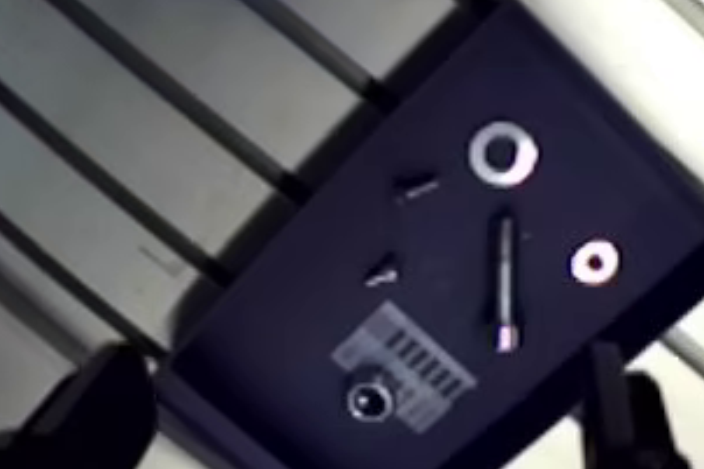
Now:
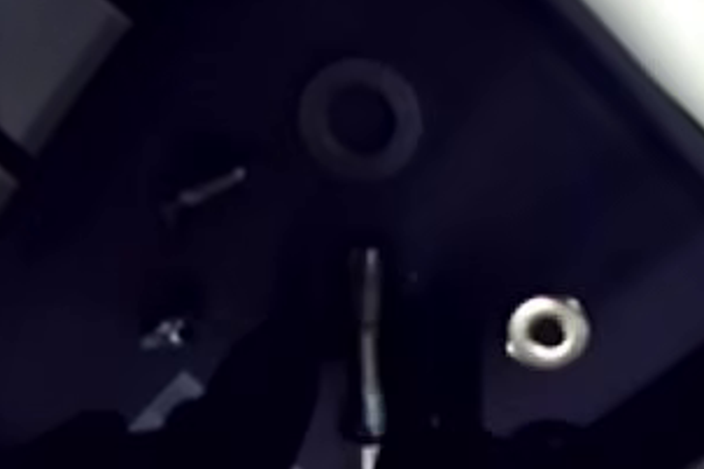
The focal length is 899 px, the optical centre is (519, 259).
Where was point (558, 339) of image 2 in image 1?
[600, 266]
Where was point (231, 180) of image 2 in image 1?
[432, 185]
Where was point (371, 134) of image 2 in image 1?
[507, 161]
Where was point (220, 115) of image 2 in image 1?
[426, 153]
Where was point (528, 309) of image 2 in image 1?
[585, 249]
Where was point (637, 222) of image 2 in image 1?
[641, 203]
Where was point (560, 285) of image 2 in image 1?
[603, 236]
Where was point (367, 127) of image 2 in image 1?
[505, 157]
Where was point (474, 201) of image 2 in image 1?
[559, 195]
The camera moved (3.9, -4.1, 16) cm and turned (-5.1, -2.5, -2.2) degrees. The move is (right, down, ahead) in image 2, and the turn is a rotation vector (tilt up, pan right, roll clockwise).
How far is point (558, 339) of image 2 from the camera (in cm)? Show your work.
In image 1: (600, 266)
Lens distortion: small
Corrected for the turn = (600, 266) rotated by (5.1, 2.5, 2.2) degrees = (641, 190)
Parallax in y = 190 - 339 = -149 px
Pixels from centre = 190 - 259 = -69 px
Depth = (focal length * move down - pixels from centre * move ahead) / parallax = (899 * (-4.1) - (-69) * 16) / (-149) = (-3685.9 - (-1104)) / (-149) = -2581.9 / (-149) = 17.3 cm
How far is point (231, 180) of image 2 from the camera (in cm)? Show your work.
In image 1: (432, 185)
Lens distortion: too large to triangulate
Depth ~ 16.4 cm
